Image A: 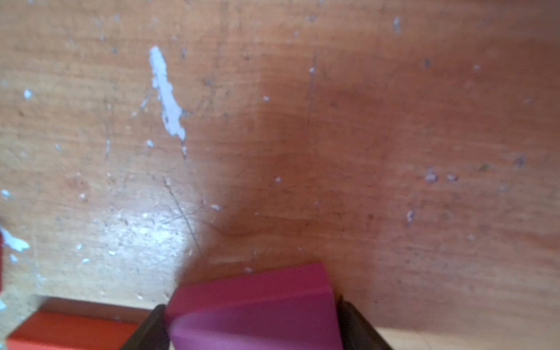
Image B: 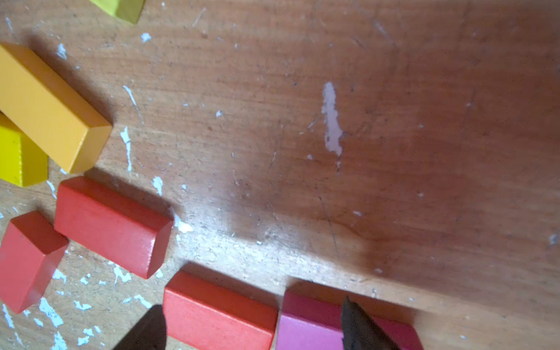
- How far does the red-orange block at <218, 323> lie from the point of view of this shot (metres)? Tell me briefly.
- Looks like 0.118 meters.
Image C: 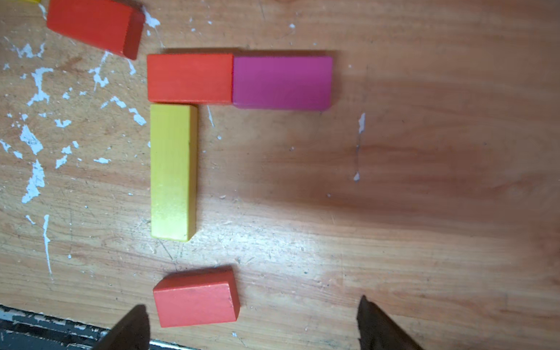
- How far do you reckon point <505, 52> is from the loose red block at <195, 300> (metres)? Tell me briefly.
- 0.247 meters or so.
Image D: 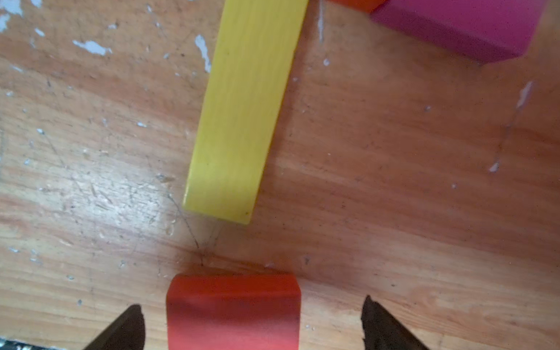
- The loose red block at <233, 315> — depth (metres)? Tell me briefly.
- I'd say 0.107 meters.
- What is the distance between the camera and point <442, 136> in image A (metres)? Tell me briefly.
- 0.085 meters from the camera.
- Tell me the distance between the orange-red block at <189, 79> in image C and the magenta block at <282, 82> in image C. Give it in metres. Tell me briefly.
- 0.060 meters or so.
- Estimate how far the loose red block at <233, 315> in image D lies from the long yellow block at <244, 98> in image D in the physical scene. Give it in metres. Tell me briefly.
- 0.088 meters
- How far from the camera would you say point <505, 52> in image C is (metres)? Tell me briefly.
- About 0.160 meters.
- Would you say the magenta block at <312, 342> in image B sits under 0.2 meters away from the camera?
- Yep.
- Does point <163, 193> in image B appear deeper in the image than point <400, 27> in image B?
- Yep.
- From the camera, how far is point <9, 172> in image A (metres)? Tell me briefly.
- The camera is 0.084 meters from point <9, 172> in image A.
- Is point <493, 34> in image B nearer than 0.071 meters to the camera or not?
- Nope.
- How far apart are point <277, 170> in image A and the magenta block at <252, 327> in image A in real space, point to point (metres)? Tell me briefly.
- Straight line: 0.052 meters.
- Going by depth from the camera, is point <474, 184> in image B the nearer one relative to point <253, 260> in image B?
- Yep.
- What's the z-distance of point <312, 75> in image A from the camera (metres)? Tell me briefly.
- Its depth is about 0.079 meters.
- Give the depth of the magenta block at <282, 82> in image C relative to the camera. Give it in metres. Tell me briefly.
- Approximately 0.151 meters.
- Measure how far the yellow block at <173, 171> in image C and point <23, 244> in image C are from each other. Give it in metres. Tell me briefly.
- My estimate is 0.164 meters.
